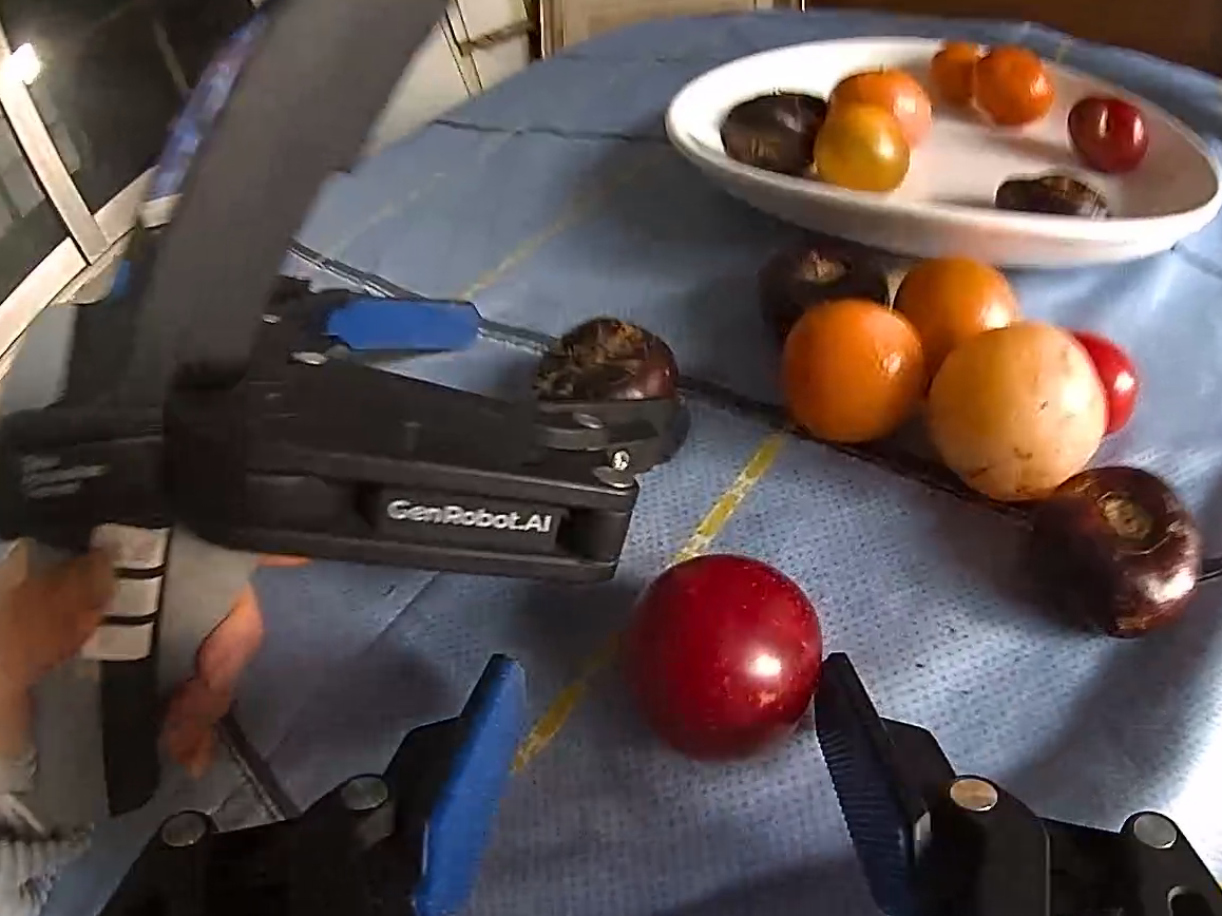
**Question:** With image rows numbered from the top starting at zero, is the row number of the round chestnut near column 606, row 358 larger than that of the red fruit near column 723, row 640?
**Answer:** no

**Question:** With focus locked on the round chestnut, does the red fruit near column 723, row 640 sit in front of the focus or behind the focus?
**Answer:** in front of the focus

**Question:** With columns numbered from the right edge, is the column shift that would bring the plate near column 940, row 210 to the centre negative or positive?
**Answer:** positive

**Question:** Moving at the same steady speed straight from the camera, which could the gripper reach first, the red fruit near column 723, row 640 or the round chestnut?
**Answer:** the red fruit

